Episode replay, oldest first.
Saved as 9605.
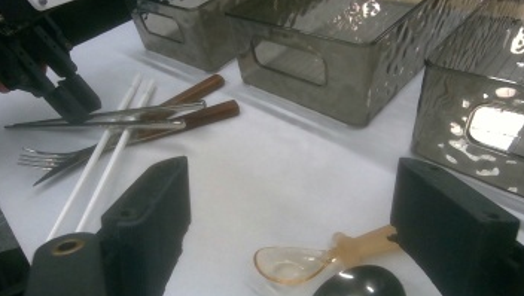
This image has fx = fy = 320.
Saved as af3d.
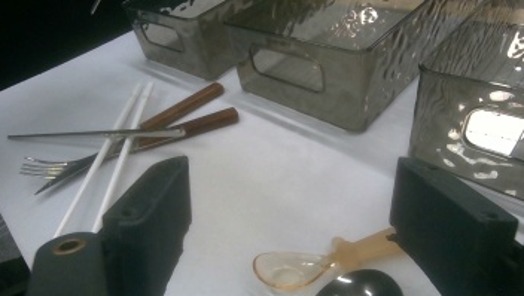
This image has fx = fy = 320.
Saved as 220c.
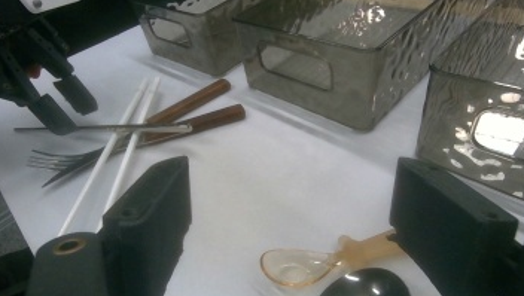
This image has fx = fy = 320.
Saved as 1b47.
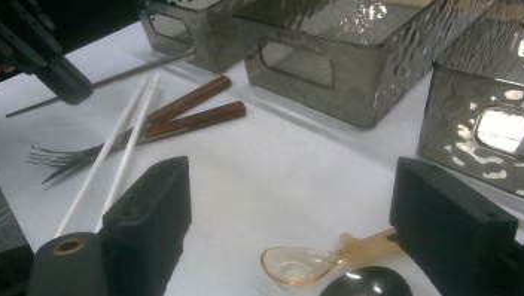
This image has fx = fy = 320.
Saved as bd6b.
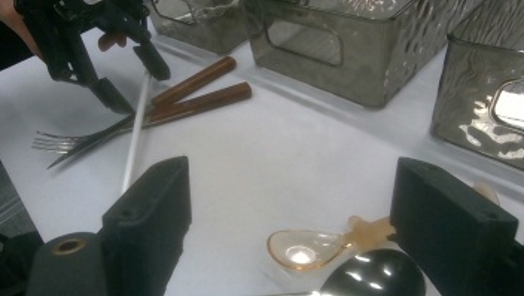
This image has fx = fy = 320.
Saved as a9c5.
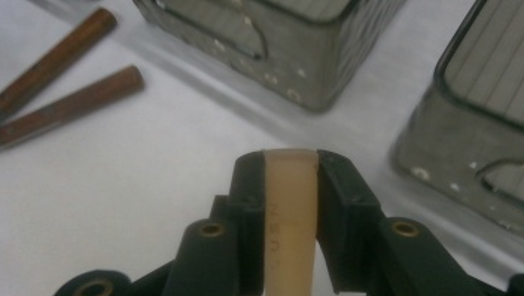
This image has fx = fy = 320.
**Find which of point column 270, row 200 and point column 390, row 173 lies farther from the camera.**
Point column 390, row 173

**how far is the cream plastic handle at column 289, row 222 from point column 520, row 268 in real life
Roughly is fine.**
13 centimetres

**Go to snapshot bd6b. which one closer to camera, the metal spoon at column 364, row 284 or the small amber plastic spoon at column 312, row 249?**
The metal spoon

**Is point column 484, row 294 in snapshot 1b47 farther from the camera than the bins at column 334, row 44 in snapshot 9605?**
Nope

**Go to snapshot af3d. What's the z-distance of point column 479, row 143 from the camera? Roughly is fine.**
20 centimetres

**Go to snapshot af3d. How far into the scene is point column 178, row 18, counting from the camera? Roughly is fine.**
35 centimetres

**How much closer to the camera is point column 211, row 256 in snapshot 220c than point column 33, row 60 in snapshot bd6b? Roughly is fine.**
25 centimetres

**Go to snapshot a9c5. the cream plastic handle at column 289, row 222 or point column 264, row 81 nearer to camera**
The cream plastic handle at column 289, row 222

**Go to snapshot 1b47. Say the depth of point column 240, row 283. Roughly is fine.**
19 centimetres

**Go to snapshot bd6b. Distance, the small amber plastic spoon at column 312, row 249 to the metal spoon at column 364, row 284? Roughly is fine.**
4 centimetres

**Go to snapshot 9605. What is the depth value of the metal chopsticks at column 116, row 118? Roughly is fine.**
32 centimetres

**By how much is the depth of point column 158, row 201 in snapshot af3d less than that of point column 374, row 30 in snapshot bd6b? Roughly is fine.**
14 centimetres

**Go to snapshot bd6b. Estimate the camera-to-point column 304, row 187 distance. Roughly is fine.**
22 centimetres

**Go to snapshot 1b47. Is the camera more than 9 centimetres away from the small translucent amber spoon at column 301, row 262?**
Yep

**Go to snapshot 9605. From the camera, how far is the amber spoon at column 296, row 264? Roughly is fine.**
20 centimetres

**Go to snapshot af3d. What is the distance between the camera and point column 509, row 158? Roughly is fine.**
19 centimetres

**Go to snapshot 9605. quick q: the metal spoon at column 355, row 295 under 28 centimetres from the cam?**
Yep

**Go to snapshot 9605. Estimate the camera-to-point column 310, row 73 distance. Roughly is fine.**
28 centimetres

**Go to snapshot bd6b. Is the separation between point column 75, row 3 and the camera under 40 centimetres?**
Yep

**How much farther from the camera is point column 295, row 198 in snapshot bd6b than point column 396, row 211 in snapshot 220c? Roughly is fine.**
11 centimetres

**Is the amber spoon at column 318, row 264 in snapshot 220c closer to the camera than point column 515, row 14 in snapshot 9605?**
Yep

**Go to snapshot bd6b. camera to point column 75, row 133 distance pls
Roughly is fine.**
32 centimetres

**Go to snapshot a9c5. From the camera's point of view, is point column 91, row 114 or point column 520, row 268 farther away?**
Point column 91, row 114

